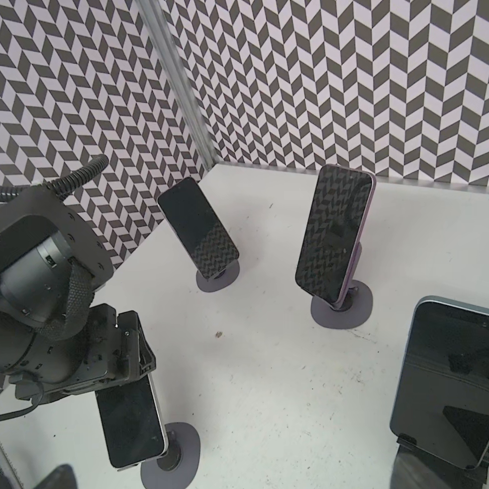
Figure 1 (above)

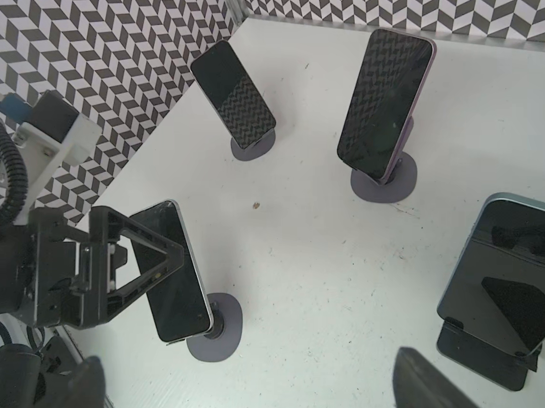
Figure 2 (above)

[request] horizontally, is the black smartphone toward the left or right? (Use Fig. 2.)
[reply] left
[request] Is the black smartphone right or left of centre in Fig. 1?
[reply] right
